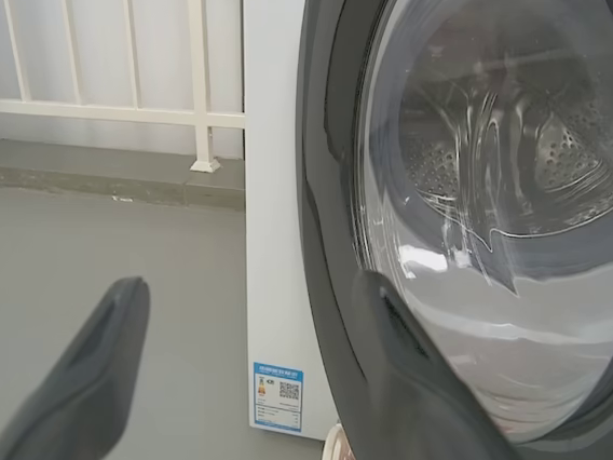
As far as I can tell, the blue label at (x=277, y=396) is 0.69 m from the camera.
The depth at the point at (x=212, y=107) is 1.33 m.
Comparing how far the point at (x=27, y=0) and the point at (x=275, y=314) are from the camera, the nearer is the point at (x=275, y=314).
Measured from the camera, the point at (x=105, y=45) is 1.30 m away.
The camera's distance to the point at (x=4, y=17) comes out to 1.31 m.
